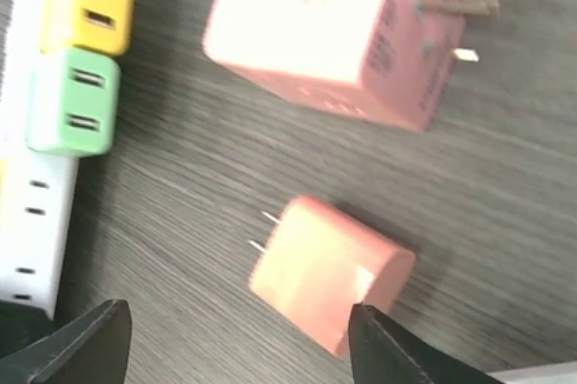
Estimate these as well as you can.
The photo shows the pink plug @ (342, 15), relative to the plugged-in green plug @ (74, 89), on the right.
Camera depth of the plugged-in green plug @ (74, 89) relative to the pink plug @ (342, 15): farther.
Along the image's vertical axis, the power strip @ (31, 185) is displaced from the pink plug @ (342, 15) in this direction: down.
